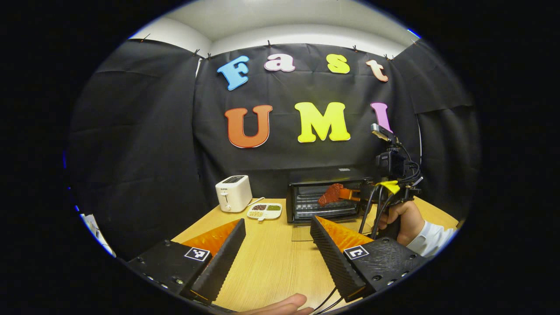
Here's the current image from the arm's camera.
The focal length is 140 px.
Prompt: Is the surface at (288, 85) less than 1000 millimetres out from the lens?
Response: yes

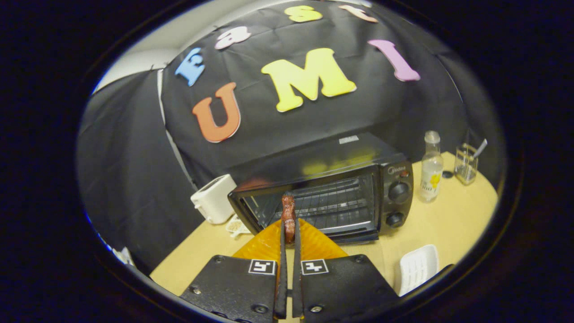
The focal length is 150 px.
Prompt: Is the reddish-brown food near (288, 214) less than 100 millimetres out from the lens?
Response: no

